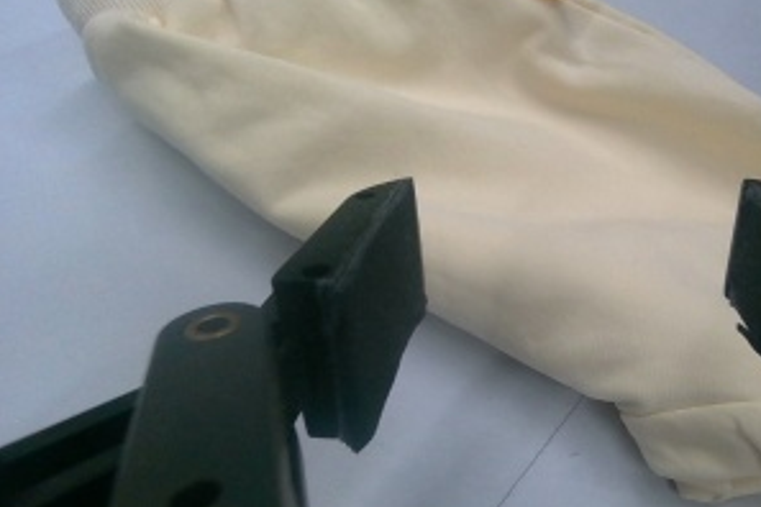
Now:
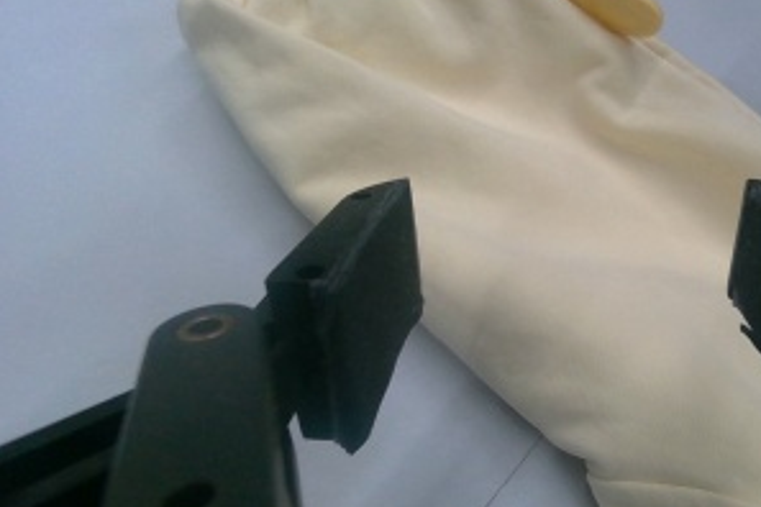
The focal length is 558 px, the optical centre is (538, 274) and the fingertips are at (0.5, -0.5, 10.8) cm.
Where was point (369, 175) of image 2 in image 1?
[347, 178]
